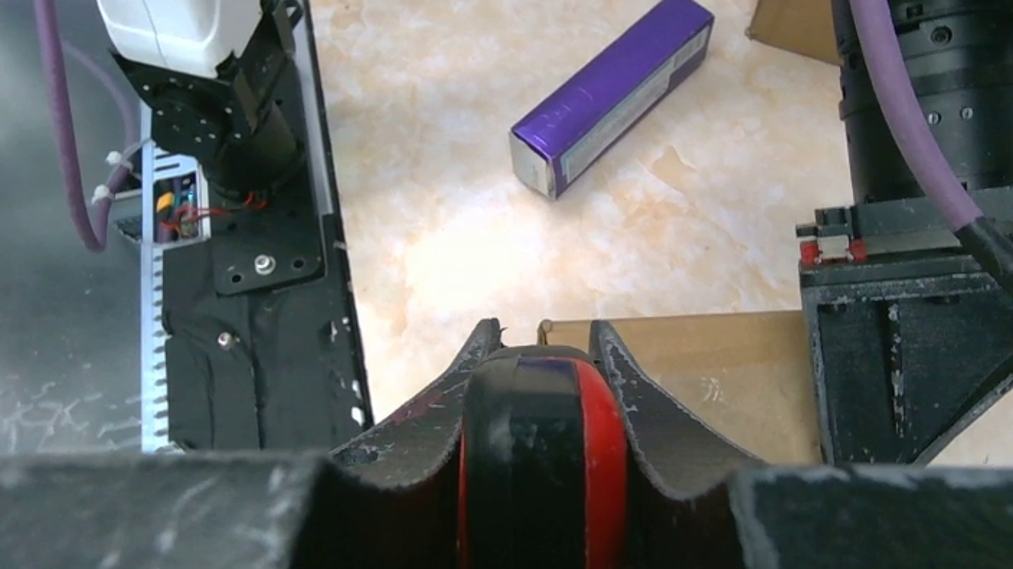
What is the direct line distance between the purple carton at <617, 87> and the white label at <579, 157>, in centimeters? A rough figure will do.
6 centimeters
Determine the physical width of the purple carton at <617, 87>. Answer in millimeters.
58 millimeters
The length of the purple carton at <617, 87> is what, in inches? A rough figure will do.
8 inches
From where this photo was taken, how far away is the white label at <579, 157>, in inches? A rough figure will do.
17 inches
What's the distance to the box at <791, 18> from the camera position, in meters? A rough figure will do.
0.50 meters
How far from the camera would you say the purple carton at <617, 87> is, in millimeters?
439 millimeters
